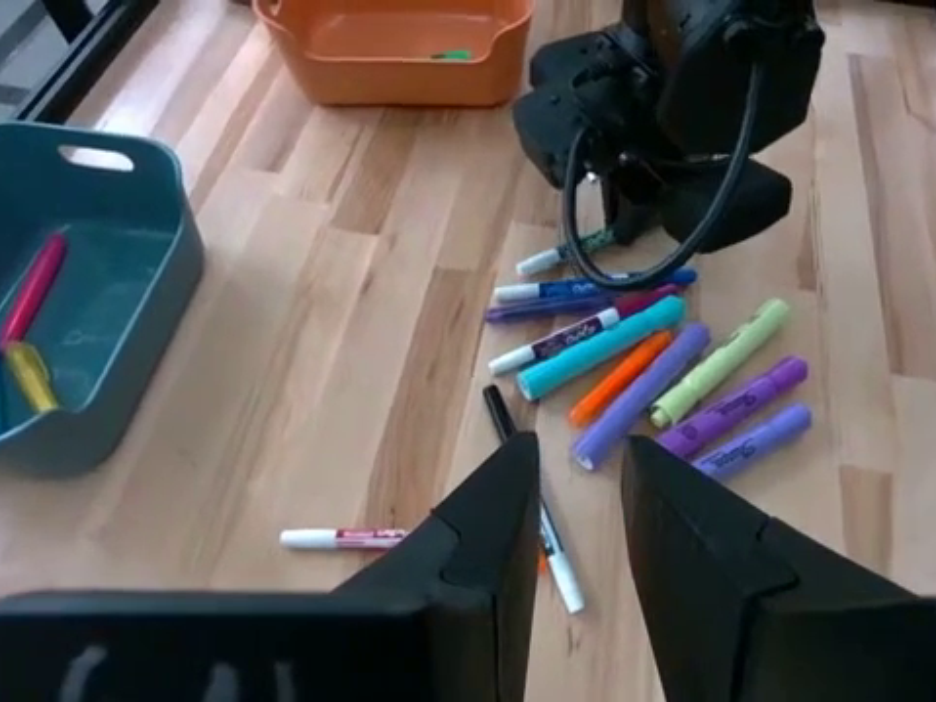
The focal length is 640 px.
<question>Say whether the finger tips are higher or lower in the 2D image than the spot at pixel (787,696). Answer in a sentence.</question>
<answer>In the 2D image, the finger tips appear higher than the spot at pixel (787,696).</answer>
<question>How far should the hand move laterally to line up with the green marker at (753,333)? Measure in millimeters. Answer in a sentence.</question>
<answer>Laterally, the green marker at (753,333) lies away from the gripper tips by 128 mm to the right.</answer>
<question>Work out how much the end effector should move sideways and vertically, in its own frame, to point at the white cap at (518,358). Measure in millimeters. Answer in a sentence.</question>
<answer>To line the gripper up with the white cap at (518,358) in its own frame, it should move 20 mm to the left and 81 mm down.</answer>
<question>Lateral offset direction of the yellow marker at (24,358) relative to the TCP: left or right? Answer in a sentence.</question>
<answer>Measured against the claw, the yellow marker at (24,358) lies left.</answer>
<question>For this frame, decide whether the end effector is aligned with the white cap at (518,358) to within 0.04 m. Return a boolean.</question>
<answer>False</answer>
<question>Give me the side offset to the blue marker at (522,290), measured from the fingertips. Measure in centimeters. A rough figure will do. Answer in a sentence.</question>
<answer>In the left-right direction, the blue marker at (522,290) is displaced from the claw by 2 cm to the left.</answer>
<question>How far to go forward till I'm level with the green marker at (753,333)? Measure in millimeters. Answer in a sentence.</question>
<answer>Looking down the gripper's axis, the fingertips are behind the green marker at (753,333) by 287 mm.</answer>
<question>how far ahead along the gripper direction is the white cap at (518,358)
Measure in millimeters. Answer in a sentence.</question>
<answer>The approach depth from the fingertips to the white cap at (518,358) is about 277 mm.</answer>
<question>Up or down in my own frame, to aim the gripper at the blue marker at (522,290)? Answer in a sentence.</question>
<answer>For pointing at the blue marker at (522,290), the required vertical shift in the end effector's frame is down.</answer>
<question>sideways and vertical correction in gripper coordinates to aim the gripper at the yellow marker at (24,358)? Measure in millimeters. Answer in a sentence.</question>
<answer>Aligning the claw with the yellow marker at (24,358) in the end effector's frame takes 317 mm to the left and 74 mm down.</answer>
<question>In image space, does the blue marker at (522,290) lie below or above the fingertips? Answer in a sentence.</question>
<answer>In the photo, the blue marker at (522,290) is above the fingertips.</answer>
